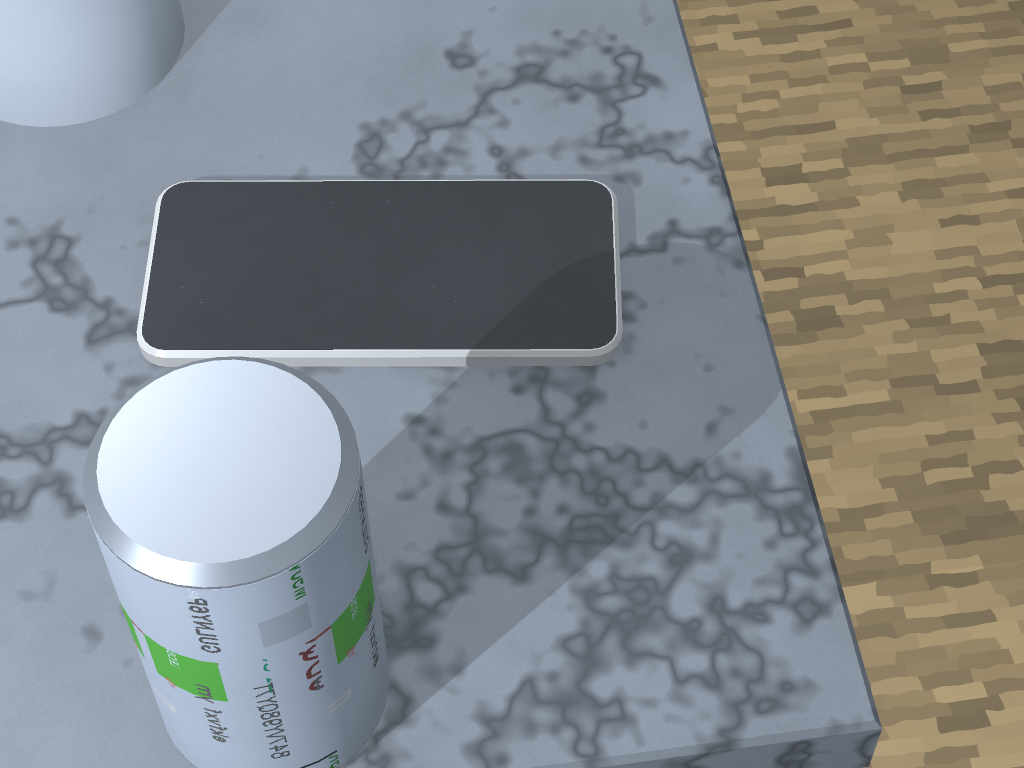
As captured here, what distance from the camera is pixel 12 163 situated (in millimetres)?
664

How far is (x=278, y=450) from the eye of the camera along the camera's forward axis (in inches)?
17.48

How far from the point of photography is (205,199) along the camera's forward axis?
64.2cm

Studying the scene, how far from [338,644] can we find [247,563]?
0.055m

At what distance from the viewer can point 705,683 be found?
542 mm

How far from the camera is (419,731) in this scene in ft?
1.752

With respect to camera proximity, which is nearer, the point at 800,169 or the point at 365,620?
the point at 365,620

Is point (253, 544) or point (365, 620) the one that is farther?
point (365, 620)

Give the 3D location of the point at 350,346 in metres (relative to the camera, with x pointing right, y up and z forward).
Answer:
(-0.052, 0.012, 0.605)

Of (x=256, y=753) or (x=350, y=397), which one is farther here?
(x=350, y=397)

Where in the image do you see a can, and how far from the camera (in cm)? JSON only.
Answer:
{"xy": [244, 562], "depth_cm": 42.7}

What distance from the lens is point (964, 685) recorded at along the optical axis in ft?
4.907

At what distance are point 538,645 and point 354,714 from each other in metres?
0.067

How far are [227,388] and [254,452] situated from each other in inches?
0.81

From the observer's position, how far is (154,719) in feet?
1.761

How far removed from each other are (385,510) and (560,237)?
0.385 feet

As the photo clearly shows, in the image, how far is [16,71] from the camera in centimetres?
65.2

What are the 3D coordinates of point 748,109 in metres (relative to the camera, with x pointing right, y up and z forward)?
(0.237, 0.275, 1.870)
